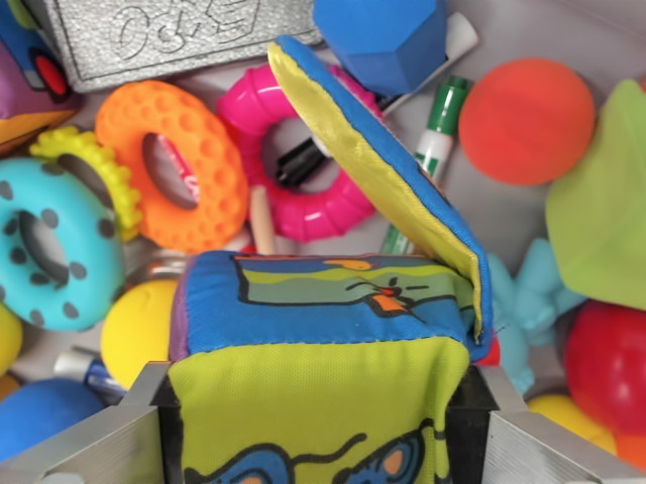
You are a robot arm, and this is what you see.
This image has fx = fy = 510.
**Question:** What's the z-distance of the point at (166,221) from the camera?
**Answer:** about 27 cm

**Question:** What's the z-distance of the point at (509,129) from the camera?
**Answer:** about 23 cm

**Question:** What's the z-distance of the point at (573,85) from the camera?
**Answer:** about 23 cm

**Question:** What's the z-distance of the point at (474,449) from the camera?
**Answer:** about 10 cm

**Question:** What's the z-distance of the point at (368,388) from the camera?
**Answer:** about 10 cm

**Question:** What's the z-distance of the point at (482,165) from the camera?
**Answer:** about 25 cm

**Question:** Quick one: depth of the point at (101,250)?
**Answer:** about 25 cm

